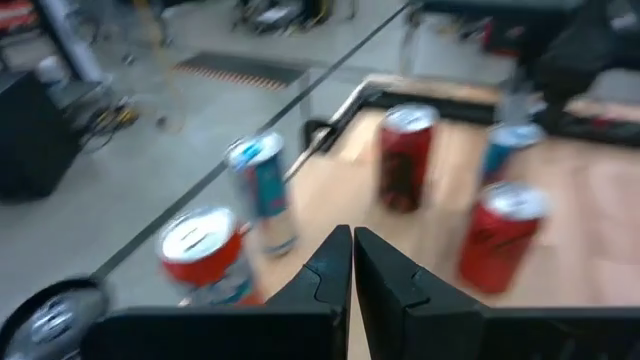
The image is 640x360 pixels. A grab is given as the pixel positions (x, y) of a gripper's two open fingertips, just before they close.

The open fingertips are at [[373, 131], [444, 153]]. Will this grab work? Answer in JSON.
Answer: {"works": true}

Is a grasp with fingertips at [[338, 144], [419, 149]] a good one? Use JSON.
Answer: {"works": false, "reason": "finger_hits_object"}

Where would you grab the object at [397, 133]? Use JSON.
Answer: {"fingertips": [[369, 138], [444, 145]]}

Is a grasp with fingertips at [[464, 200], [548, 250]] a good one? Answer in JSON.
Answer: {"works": true}

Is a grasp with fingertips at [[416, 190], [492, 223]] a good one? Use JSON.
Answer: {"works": false, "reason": "finger_hits_object"}

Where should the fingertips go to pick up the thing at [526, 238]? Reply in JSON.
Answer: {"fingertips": [[462, 206], [549, 241]]}

